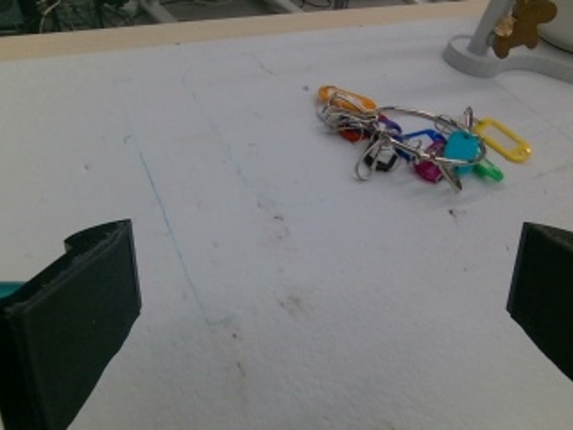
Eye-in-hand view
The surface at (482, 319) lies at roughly 206 millimeters from the camera.
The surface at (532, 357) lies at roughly 196 millimeters from the camera.
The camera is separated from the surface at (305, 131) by 288 millimeters.
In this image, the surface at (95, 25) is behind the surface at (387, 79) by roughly 1066 millimeters.
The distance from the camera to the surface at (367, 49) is 388 millimeters.
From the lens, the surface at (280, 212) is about 235 millimeters away.
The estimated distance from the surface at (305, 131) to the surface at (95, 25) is 1481 millimeters.
